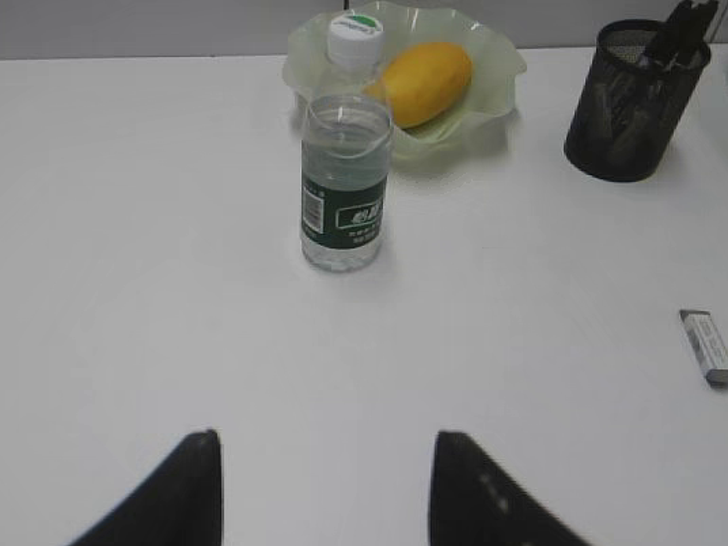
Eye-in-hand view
**Question:** Rotate this image 180 degrees: would the eraser then appear lower than the bottle at column 347, row 177?
**Answer:** No.

**Question:** Suppose a detector swapped the horizontal pixel positions of the eraser and the bottle at column 347, row 177, with x growing rightward. Would the x-value it gives the eraser be too large or too small?
**Answer:** Too small.

**Question:** Is it untrue that the bottle at column 347, row 177 is not right of the eraser?
**Answer:** No.

**Question:** If detections are sorted by top-left-origin y in descending order, which comes first, the bottle at column 347, row 177 or the eraser?
**Answer:** The eraser.

